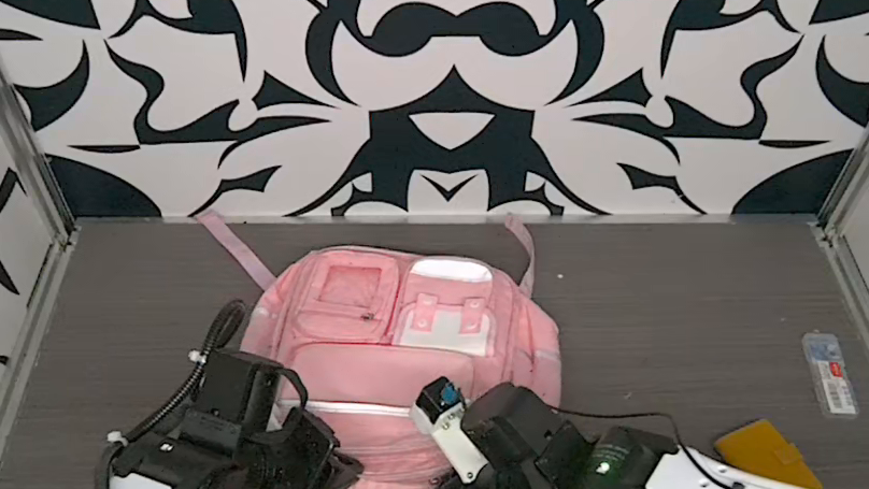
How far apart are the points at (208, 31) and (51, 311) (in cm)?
46.5
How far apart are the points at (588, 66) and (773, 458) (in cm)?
55.7
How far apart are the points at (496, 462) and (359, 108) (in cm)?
64.9
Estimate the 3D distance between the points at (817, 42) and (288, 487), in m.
0.88
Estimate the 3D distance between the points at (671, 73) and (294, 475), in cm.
75.5
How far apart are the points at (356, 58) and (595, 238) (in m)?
0.47
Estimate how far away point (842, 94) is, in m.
1.13
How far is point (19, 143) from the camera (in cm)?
114.1
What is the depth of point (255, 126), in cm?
116.4
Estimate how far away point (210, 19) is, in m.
1.03
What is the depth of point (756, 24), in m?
1.04
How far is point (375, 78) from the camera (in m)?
1.10
